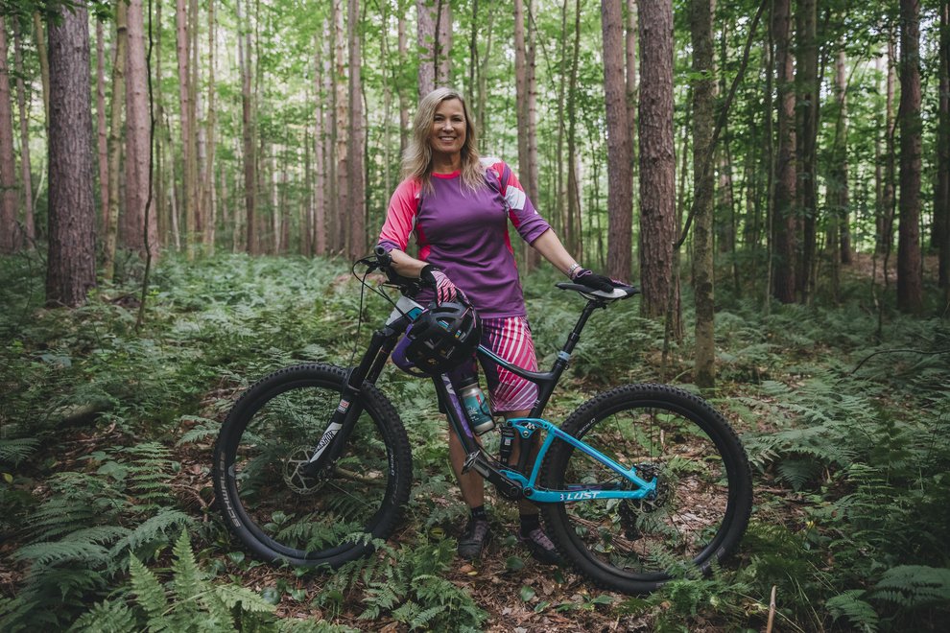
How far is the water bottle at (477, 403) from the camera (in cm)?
284.8
